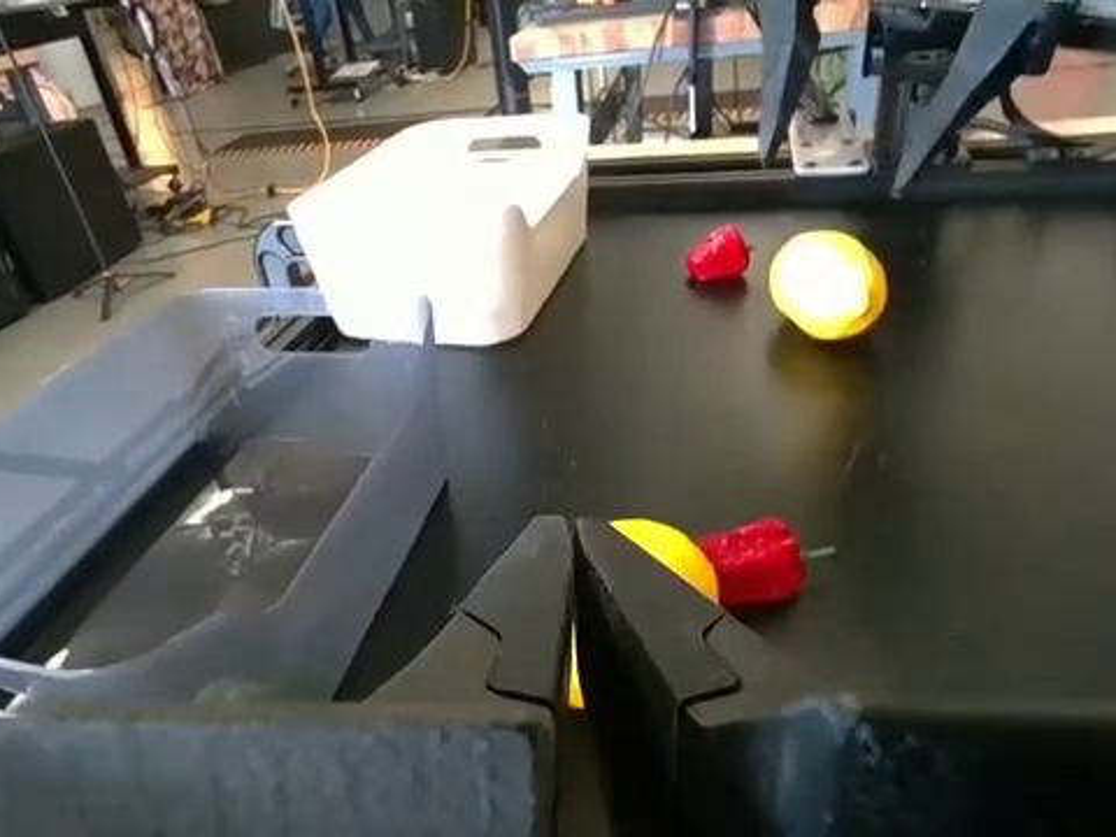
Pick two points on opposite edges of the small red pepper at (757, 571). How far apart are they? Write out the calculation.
Actual span ≈ 2.5 cm
Endpoints: (744, 527), (766, 602)
Apparent span = √((766 - 744)² + (602 - 527)²) = 78 px
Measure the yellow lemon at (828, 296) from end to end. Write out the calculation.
Actual span ≈ 5.3 cm
Endpoints: (828, 231), (828, 338)
Apparent span = 338 - 231 = 107 px
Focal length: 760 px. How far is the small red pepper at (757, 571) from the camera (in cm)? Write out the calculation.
Distance = focal length · actual span / apparent span = 760 · 2.5 / 78 = 24.4 cm
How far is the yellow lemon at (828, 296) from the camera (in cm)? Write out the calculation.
Distance = focal length · actual span / apparent span = 760 · 5.3 / 107 = 37.6 cm
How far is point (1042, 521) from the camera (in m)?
0.263
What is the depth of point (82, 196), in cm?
305.2
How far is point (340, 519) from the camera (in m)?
0.230
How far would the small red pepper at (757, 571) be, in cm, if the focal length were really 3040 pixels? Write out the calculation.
Distance = focal length · actual span / apparent span = 3040 · 2.5 / 78 = 97.4 cm
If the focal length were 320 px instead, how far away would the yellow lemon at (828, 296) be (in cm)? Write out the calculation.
Distance = focal length · actual span / apparent span = 320 · 5.3 / 107 = 15.9 cm
